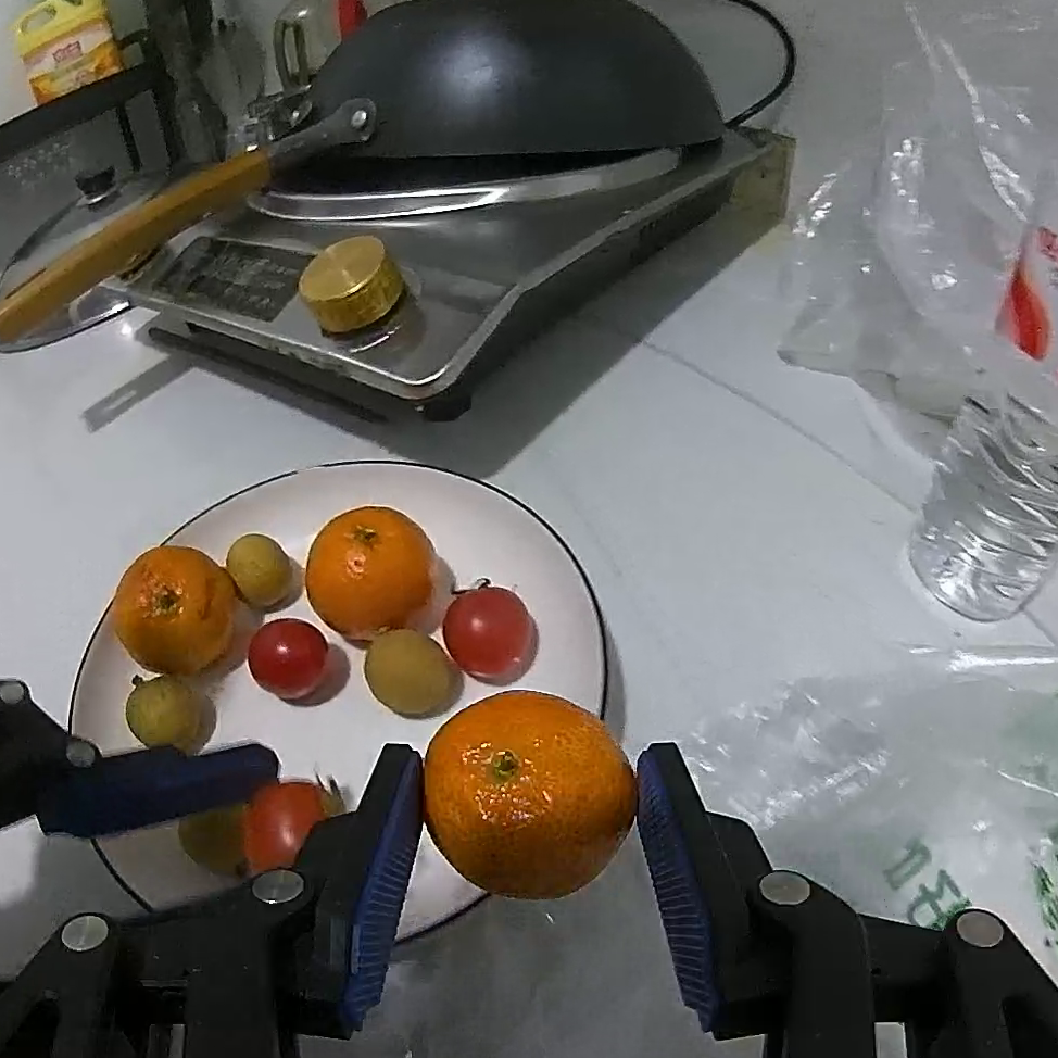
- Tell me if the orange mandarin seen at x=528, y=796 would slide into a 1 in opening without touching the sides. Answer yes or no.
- No
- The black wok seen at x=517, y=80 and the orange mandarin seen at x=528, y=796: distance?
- 14.5 in
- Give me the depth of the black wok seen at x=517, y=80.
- 11.6 in
